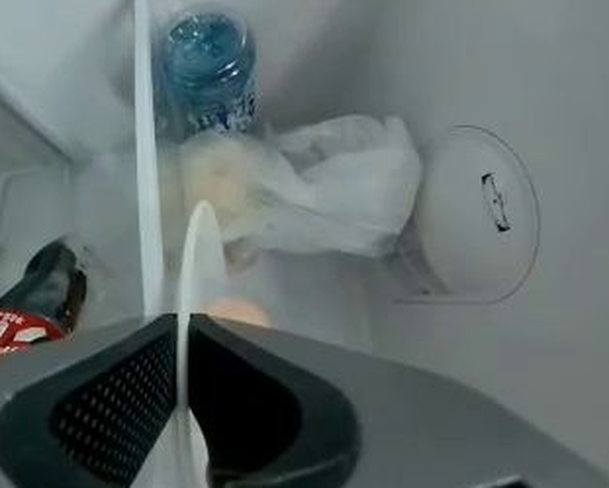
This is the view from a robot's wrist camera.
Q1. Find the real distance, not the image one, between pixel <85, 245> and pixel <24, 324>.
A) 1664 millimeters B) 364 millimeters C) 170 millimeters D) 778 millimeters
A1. C

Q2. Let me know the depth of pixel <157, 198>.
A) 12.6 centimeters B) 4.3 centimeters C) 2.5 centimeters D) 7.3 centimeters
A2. A

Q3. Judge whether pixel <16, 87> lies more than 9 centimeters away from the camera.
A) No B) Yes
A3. B

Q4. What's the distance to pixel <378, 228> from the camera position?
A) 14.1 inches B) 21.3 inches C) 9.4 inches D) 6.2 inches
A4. C

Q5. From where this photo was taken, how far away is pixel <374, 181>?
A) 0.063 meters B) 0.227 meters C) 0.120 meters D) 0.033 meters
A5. B

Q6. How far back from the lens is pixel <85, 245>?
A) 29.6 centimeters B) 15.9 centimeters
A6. A

